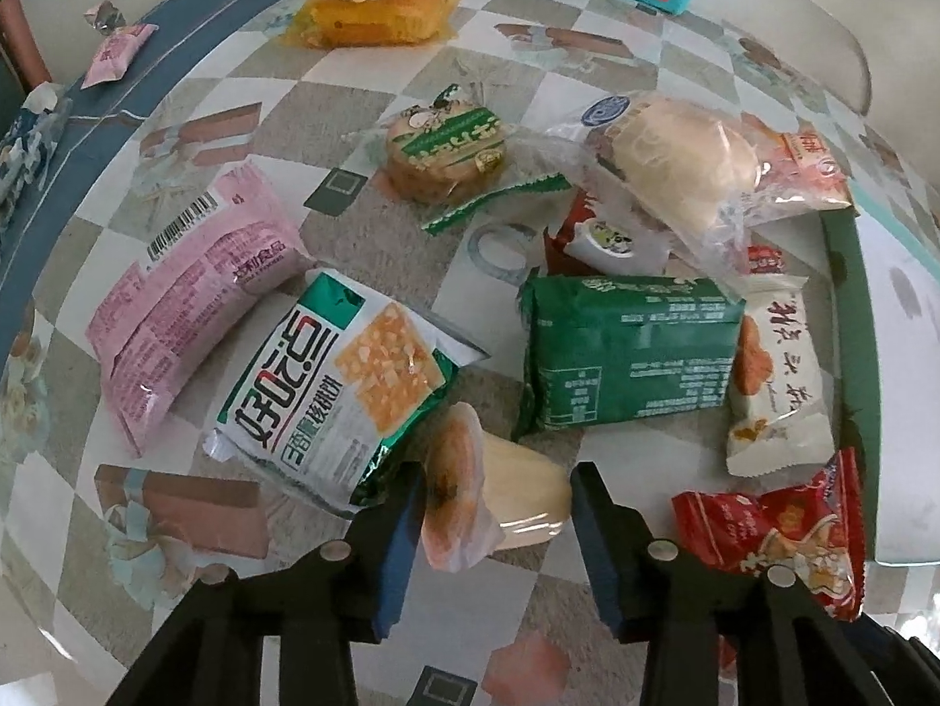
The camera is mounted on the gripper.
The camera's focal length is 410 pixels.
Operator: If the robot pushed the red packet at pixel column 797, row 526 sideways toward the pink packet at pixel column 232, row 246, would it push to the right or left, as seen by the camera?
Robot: left
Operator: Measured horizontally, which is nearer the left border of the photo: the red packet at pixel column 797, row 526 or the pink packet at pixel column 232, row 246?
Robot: the pink packet
